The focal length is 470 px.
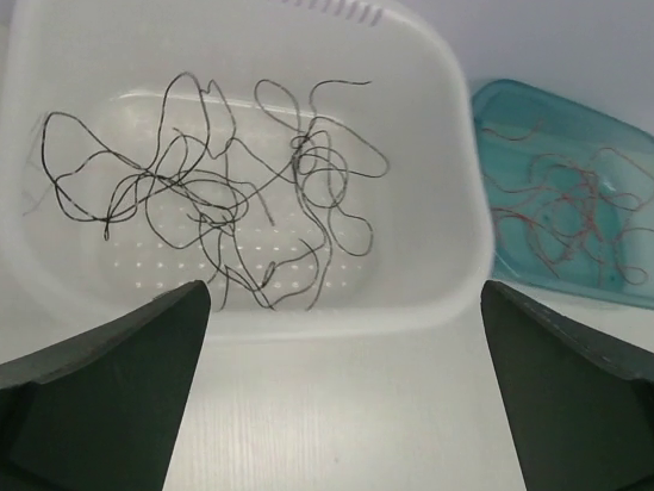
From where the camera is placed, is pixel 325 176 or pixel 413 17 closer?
pixel 413 17

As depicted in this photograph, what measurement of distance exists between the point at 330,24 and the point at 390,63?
69 mm

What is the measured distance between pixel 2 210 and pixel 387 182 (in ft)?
1.155

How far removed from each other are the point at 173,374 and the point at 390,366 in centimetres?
37.8

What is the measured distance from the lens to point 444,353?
1.648 feet

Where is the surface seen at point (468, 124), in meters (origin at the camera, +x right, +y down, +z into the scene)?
(0.128, -0.109, 0.413)

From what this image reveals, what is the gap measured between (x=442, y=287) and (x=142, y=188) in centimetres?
27.9

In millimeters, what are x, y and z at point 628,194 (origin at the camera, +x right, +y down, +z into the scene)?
(440, -74, 657)

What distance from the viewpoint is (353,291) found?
481mm

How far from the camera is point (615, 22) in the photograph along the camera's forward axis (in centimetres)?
45.1

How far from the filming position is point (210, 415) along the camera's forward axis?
1.327 ft

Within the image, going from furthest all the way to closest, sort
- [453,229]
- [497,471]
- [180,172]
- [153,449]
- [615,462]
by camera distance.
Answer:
[497,471] > [180,172] > [453,229] > [153,449] > [615,462]

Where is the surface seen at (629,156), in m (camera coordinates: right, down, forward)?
(0.430, -0.126, 0.639)

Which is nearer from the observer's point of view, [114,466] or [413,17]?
[114,466]

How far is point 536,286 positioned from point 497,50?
10.17 inches

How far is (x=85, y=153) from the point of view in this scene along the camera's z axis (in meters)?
0.410

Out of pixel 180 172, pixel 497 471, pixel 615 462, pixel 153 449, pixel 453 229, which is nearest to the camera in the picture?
pixel 615 462

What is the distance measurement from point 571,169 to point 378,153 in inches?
12.42

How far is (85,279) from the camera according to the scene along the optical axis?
1.296ft

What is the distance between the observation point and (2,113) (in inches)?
11.05

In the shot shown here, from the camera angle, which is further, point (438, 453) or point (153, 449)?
point (438, 453)

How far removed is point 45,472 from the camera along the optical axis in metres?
0.074

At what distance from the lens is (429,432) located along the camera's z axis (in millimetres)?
471
